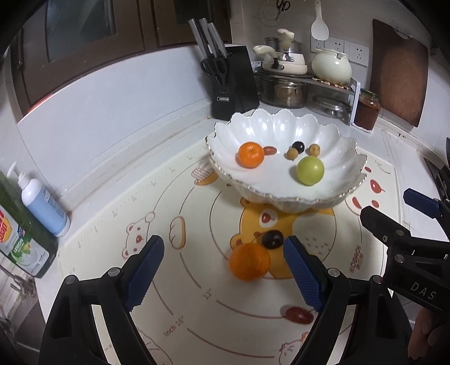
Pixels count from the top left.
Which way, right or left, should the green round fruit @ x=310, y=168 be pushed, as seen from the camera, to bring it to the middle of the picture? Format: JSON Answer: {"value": "left"}
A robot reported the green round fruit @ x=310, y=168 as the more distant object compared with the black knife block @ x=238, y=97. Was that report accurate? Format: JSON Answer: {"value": "no"}
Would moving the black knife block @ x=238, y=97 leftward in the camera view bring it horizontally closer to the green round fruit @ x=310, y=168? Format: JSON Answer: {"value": "no"}
